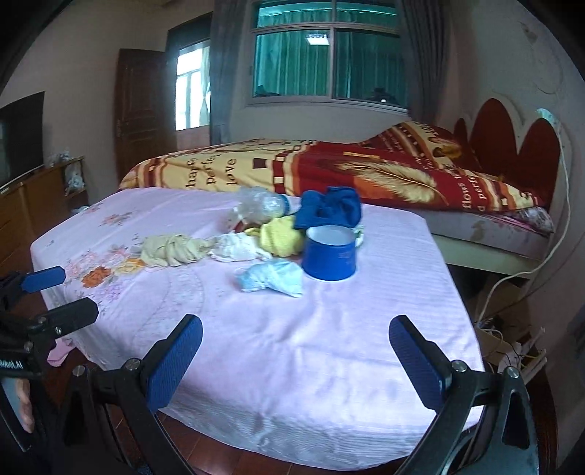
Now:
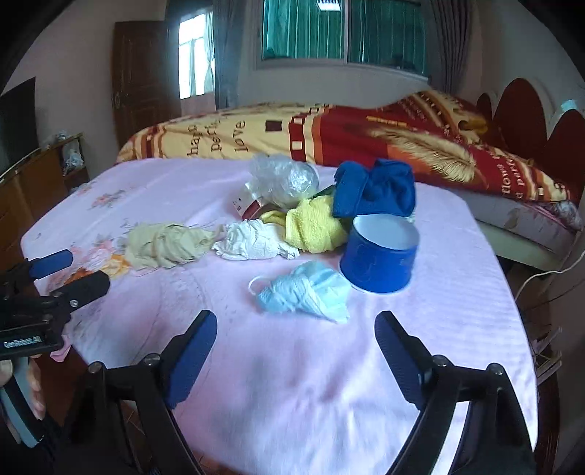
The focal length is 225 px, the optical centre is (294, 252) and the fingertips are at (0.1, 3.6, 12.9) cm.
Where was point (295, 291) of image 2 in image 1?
[264, 272]
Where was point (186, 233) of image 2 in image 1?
[190, 240]
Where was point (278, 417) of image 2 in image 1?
[247, 352]
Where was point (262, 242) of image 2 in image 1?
[244, 246]
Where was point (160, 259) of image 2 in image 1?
[170, 259]
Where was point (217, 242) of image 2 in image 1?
[212, 249]
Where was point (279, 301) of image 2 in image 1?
[253, 280]
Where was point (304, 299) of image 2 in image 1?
[270, 278]
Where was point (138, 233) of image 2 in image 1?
[152, 240]
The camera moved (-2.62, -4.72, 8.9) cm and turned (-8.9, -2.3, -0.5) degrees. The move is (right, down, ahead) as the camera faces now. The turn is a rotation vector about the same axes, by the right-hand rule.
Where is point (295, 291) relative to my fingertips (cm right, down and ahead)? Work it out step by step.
Same point in image 1: (264, 272)
Lens distortion: small
With the camera's turn undone = (264, 272) rotated by (8.9, 2.3, 0.5) degrees = (273, 237)
Parallax in y = 237 − 291 = -54 px
Pixels from centre = 237 − 252 = -15 px
Depth = (focal length × move down − pixels from centre × move ahead) ÷ parallax = (225 × (-4.72) − (-15) × 8.9) ÷ (-54) = (-1062 − (-133.5)) ÷ (-54) = -928.5 ÷ (-54) = 17.2 cm
Right of the camera = (x − centre x) × depth ÷ focal length = (295 − 294) × 17.2 ÷ 225 = 0.1 cm
Down from the camera = (y − centre y) × depth ÷ focal length = (291 − 252) × 17.2 ÷ 225 = 3.0 cm
Offset = (right, down, depth) − fingertips = (0.1, 3.0, 17.2) − (0.1, 3.6, 12.9) = (0.0, -0.6, 4.3) cm
Between the fingers? no
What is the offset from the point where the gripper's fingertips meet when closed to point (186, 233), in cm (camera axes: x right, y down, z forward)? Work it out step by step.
Same point in image 1: (190, 240)
Lens distortion: small
With the camera's turn undone = (190, 240) rotated by (8.9, 2.3, 0.5) degrees = (199, 204)
Parallax in y = 204 − 233 = -29 px
Pixels from centre = 204 − 252 = -48 px
Depth = (focal length × move down − pixels from centre × move ahead) ÷ parallax = (225 × (-4.72) − (-48) × 8.9) ÷ (-29) = (-1062 − (-427.2)) ÷ (-29) = -634.8 ÷ (-29) = 21.9 cm
Right of the camera ≈ -11.6 cm
Down from the camera ≈ -2.0 cm
Offset = (right, down, depth) − fingertips = (-11.6, -2.0, 21.9) − (0.1, 3.6, 12.9) = (-11.7, -5.6, 9.0) cm
Between the fingers? no
